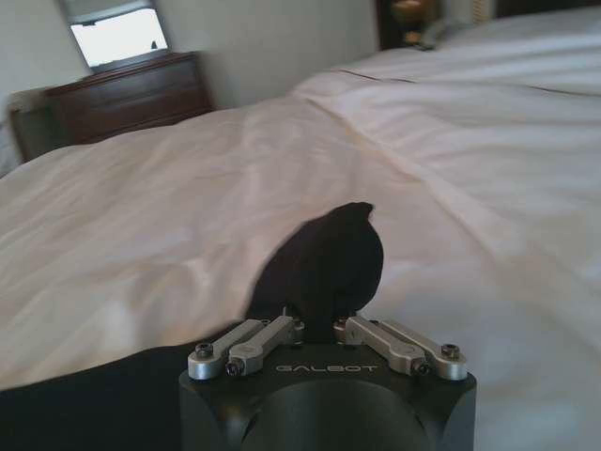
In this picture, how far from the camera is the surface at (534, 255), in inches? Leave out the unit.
11
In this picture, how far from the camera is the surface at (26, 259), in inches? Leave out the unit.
23
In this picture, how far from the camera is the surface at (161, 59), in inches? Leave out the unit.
108
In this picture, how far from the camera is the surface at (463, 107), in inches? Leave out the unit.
20
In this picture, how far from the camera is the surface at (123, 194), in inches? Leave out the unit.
31
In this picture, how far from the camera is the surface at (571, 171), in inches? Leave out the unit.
12
